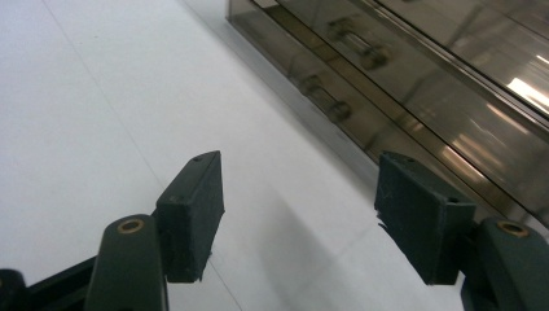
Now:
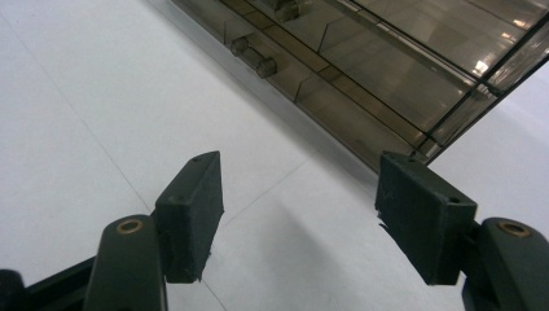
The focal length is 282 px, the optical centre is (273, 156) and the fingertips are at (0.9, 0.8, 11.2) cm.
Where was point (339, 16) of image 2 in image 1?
[432, 67]
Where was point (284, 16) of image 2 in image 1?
[370, 63]
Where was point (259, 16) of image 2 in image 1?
[336, 57]
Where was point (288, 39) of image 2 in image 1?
[366, 84]
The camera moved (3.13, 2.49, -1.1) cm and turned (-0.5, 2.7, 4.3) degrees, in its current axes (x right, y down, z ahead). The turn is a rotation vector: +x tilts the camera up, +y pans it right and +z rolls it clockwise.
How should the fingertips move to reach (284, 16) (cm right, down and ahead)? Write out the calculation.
Match in image 1: (370, 63)
Lens distortion: small
Corrected for the turn = (370, 63) rotated by (0.5, -2.7, -4.3) degrees = (348, 55)
Parallax in x = 348 - 284 = 64 px
Pixels from centre = 348 - 273 = 75 px
Depth = (focal length * move right - pixels from centre * move ahead) / parallax = (282 * 3.13 - 75 * (-1.1)) / 64 = (882.66 - (-82.5)) / 64 = 965.16 / 64 = 15.1 cm
Right of the camera = (x - centre x) * depth / focal length = (284 - 273) * 15.1 / 282 = 0.6 cm
Down from the camera = (y - centre y) * depth / focal length = (16 - 156) * 15.1 / 282 = -7.5 cm
From the fingertips = (right, down, depth) - fingertips = (0.6, -7.5, 15.1) - (0.9, 0.8, 11.2) = (-0.3, -8.3, 3.9) cm
Between the fingers? no
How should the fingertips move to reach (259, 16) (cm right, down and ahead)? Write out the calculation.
Match in image 1: (336, 57)
Lens distortion: small
Corrected for the turn = (336, 57) rotated by (0.5, -2.7, -4.3) degrees = (315, 51)
Parallax in x = 315 - 259 = 56 px
Pixels from centre = 315 - 273 = 42 px
Depth = (focal length * move right - pixels from centre * move ahead) / parallax = (282 * 3.13 - 42 * (-1.1)) / 56 = (882.66 - (-46.2)) / 56 = 928.86 / 56 = 16.6 cm
Right of the camera = (x - centre x) * depth / focal length = (259 - 273) * 16.6 / 282 = -0.8 cm
Down from the camera = (y - centre y) * depth / focal length = (16 - 156) * 16.6 / 282 = -8.2 cm
From the fingertips = (right, down, depth) - fingertips = (-0.8, -8.2, 16.6) - (0.9, 0.8, 11.2) = (-1.7, -9.0, 5.4) cm
Between the fingers? no
